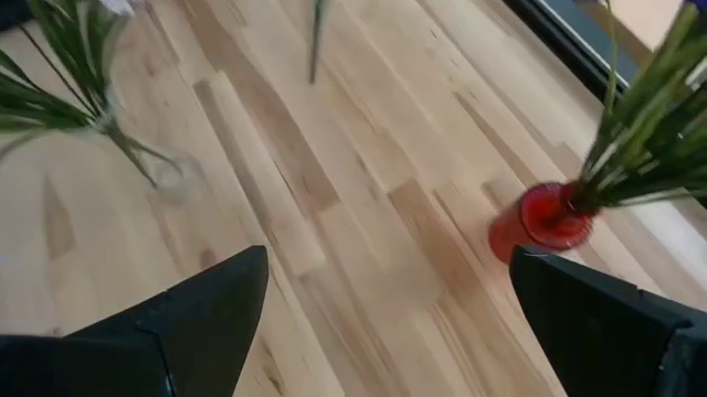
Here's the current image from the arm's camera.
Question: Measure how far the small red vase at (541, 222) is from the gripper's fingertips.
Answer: Approximately 0.21 m.

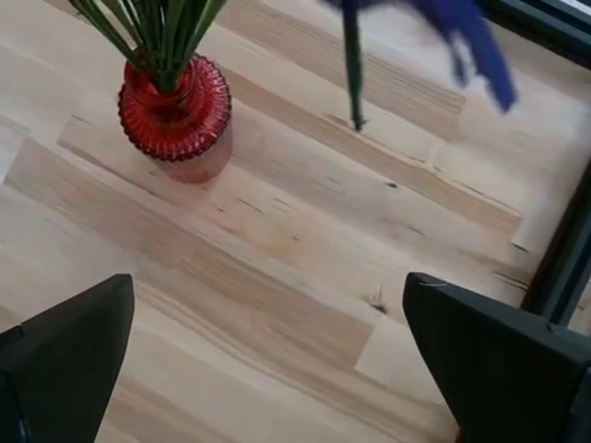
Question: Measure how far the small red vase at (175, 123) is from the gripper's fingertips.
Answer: Approximately 0.12 m.

